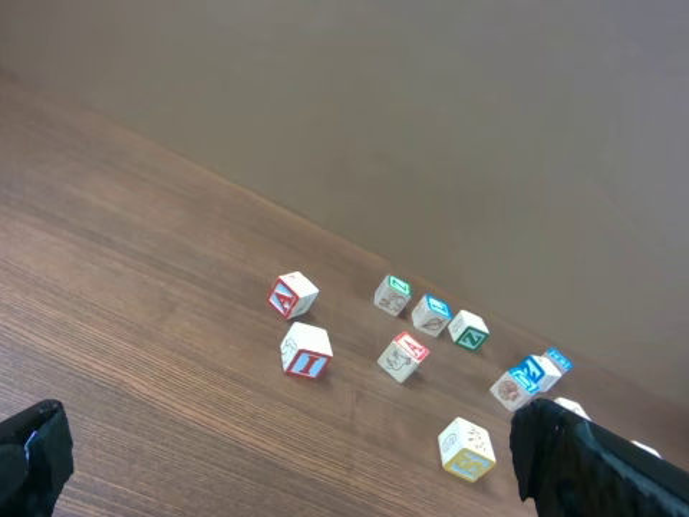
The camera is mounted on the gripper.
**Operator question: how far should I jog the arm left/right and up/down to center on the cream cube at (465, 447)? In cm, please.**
right: 12.3 centimetres, then down: 20.4 centimetres

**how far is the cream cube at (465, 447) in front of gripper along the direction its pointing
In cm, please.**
17.8 centimetres

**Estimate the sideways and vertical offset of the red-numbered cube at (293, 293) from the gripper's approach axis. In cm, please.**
left: 0.6 centimetres, then down: 13.6 centimetres

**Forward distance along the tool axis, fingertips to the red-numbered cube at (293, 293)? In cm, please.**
28.7 centimetres

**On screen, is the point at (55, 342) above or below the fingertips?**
above

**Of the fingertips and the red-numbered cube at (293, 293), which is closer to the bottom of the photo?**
the fingertips

